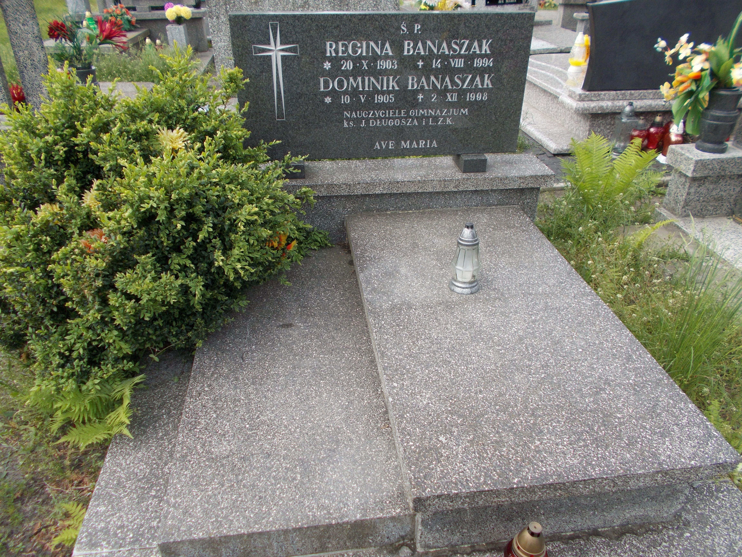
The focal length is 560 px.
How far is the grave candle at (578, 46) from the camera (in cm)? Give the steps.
Edges: (578, 32), (578, 65)
True size ≈ 30.6 cm
Apparent size = 65 - 32 = 33 px
Depth = focal length * true size / apparent size = 560 * 30.6 / 33 = 519.3 cm
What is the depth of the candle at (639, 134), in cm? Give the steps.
Edges: (641, 116), (641, 149)
True size ≈ 26.8 cm
Apparent size = 149 - 116 = 33 px
Depth = focal length * true size / apparent size = 560 * 26.8 / 33 = 454.8 cm
